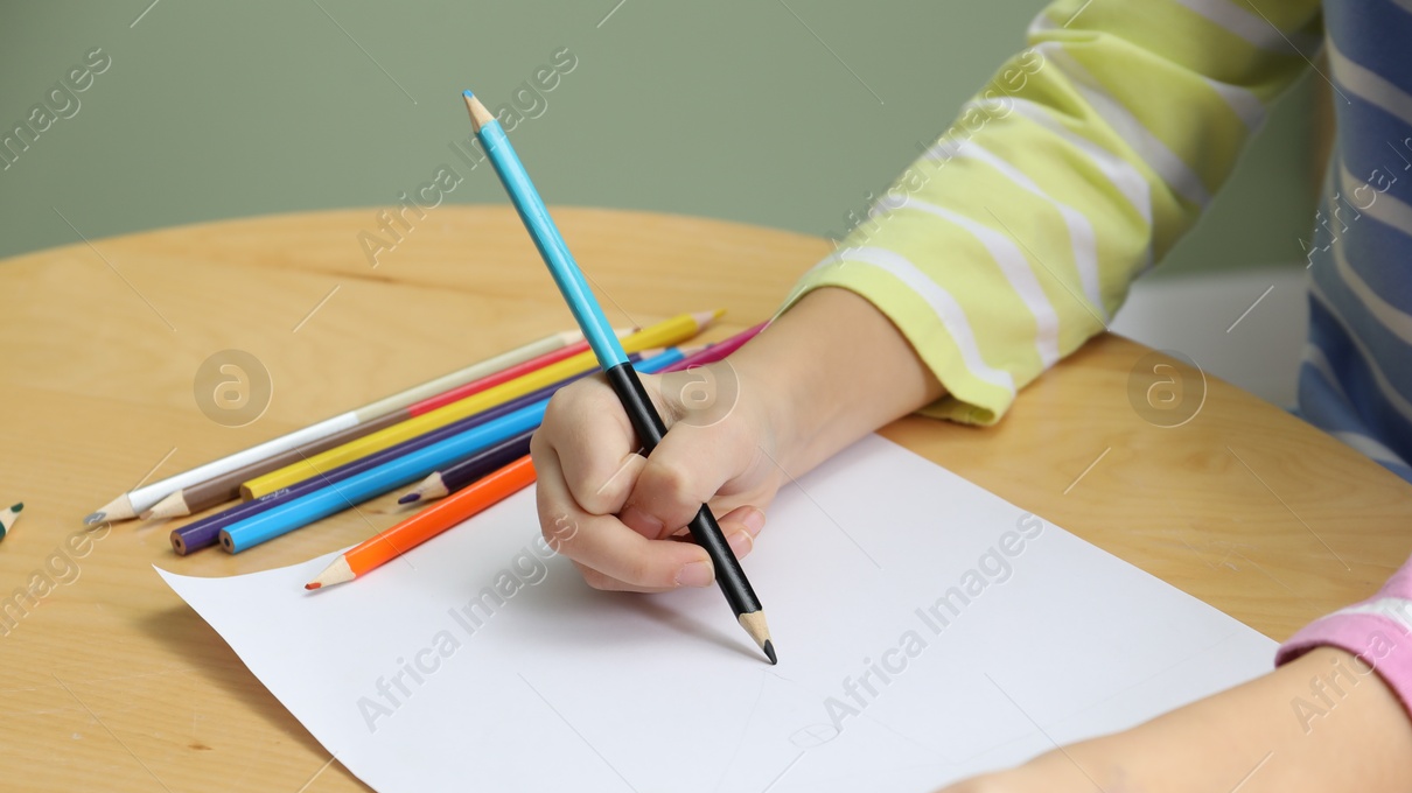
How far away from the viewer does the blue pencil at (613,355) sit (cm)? 51.7
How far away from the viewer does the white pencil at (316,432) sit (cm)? 56.9
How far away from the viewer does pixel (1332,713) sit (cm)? 43.0
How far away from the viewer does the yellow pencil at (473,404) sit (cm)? 58.0
